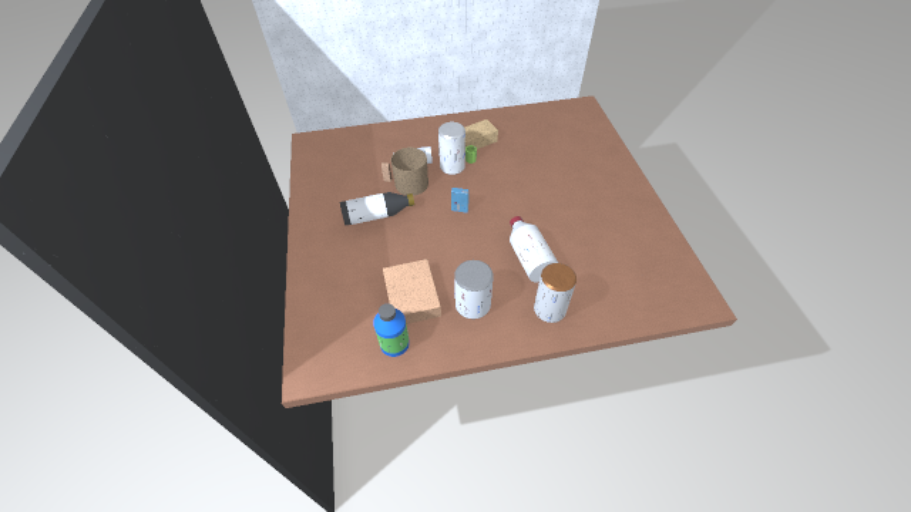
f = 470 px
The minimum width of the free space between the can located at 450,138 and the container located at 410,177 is 46 mm.
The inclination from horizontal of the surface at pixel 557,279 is 1°.
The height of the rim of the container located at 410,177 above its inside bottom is 81 mm.
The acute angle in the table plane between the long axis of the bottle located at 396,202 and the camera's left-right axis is 16°.
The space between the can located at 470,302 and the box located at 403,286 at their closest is 34 mm.
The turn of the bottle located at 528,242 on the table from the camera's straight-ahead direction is 18°.
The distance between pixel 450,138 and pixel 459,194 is 144 mm.
